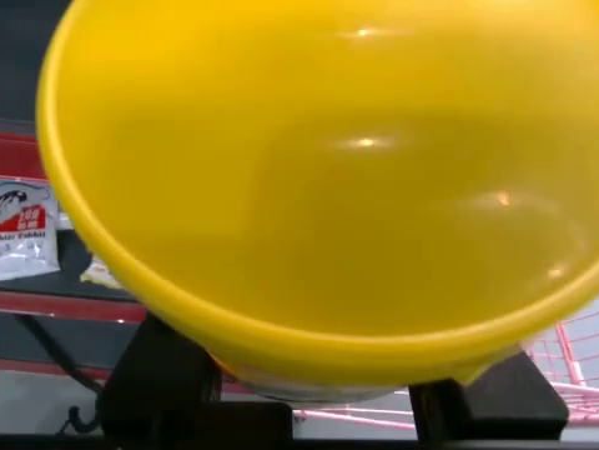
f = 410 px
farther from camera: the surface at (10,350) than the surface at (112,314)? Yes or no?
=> Yes
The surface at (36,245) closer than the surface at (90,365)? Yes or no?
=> Yes
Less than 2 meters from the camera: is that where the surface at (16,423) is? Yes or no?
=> Yes
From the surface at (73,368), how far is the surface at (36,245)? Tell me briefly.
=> Estimated: 0.466 meters.
